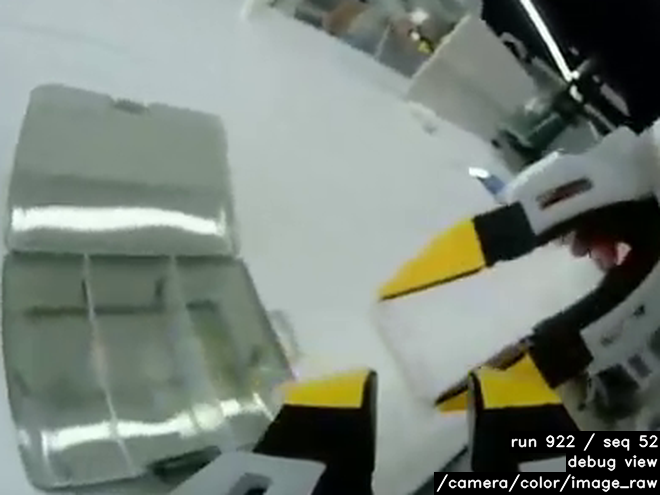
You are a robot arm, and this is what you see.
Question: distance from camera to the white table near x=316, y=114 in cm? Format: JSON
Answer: {"value_cm": 59.0}

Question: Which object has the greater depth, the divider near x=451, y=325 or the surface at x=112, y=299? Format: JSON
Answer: {"value": "divider near x=451, y=325"}

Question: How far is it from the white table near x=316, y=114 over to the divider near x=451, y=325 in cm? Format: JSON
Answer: {"value_cm": 41.0}

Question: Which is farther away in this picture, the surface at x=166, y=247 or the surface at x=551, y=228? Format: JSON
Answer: {"value": "surface at x=166, y=247"}

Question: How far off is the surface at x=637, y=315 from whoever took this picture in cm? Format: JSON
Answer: {"value_cm": 10.6}

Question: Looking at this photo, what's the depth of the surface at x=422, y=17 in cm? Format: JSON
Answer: {"value_cm": 115.2}

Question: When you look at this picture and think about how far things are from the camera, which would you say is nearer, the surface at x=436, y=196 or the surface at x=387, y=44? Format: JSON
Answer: {"value": "surface at x=436, y=196"}

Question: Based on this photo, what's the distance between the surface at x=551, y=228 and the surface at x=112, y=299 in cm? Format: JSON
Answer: {"value_cm": 24.7}

